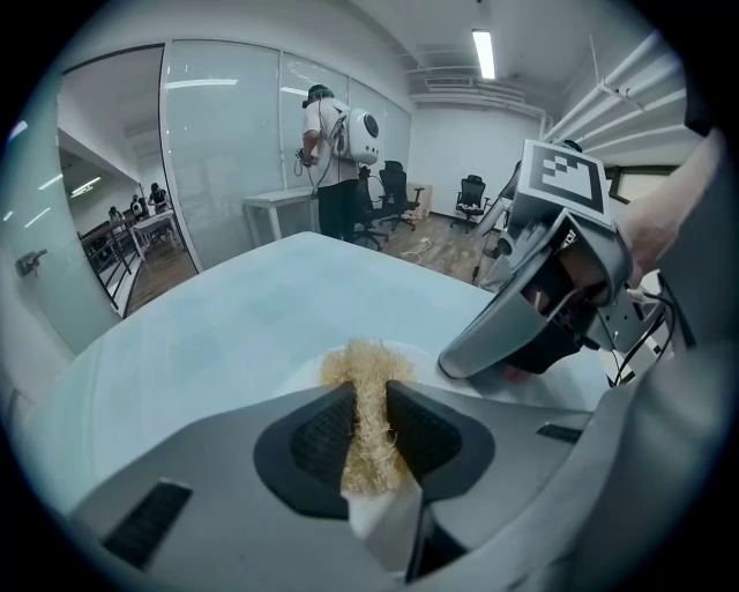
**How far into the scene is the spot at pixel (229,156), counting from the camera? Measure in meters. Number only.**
1.028

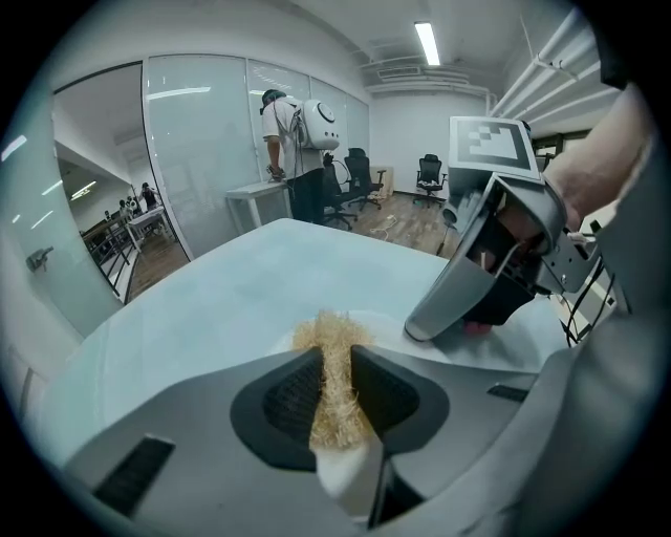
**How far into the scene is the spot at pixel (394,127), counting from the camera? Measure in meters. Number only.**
2.993

